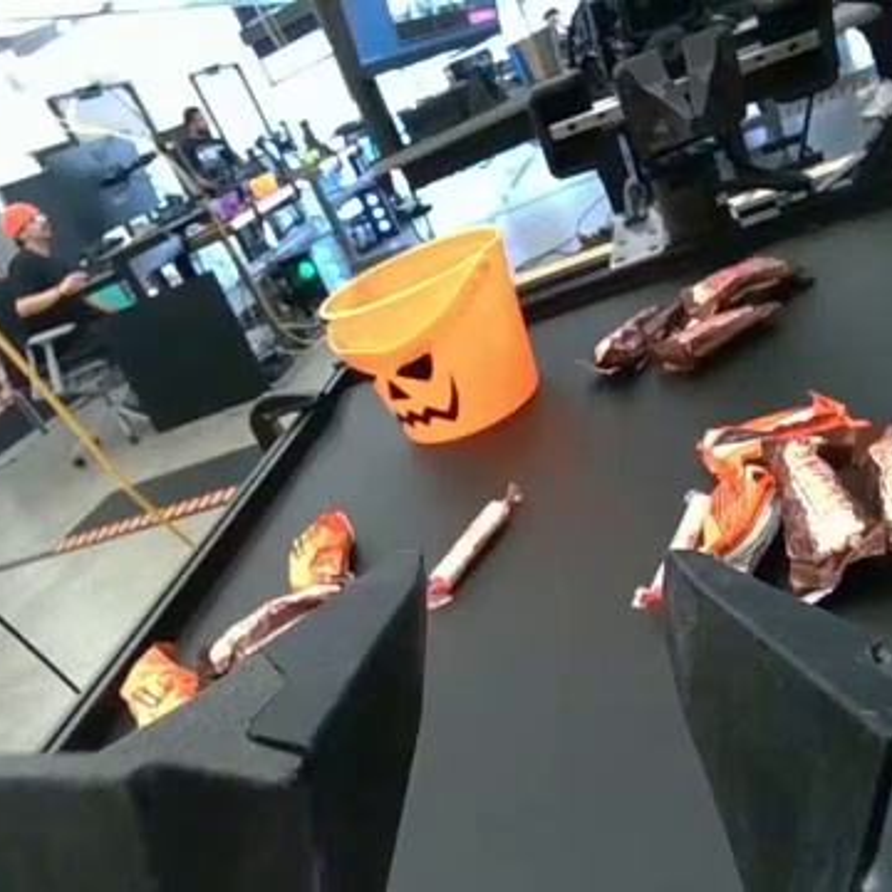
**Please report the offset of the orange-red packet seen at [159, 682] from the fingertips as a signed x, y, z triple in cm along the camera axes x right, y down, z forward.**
(-18.0, 10.2, 31.3)

